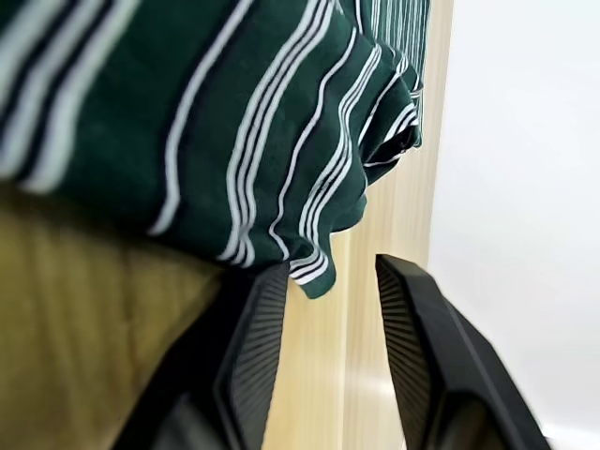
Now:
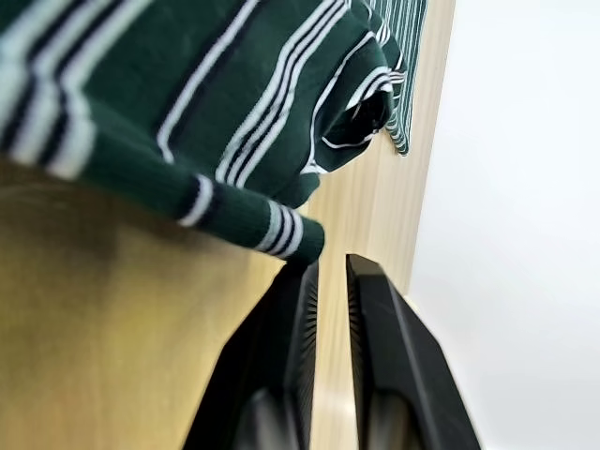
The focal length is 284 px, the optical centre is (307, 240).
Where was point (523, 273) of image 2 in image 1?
[526, 243]
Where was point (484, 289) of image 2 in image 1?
[489, 261]
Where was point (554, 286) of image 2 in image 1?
[557, 253]
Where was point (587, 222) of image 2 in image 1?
[585, 189]
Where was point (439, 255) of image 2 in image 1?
[443, 233]
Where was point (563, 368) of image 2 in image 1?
[570, 330]
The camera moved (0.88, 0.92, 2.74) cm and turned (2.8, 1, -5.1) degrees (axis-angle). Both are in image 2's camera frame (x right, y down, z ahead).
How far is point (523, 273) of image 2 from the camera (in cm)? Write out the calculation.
Same point in image 1: (526, 243)
Lens distortion: small
Corrected for the turn = (526, 243) rotated by (-2.8, -1, 5.1) degrees = (517, 276)
Parallax in x = 517 - 523 = -6 px, too small to triangulate
Depth by eye: about 57.4 cm
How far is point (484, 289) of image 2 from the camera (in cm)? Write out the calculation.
Same point in image 1: (489, 261)
Lens distortion: small
Corrected for the turn = (489, 261) rotated by (-2.8, -1, 5.1) degrees = (480, 291)
Parallax in x = 480 - 484 = -4 px, too small to triangulate
Depth by eye: about 60.9 cm
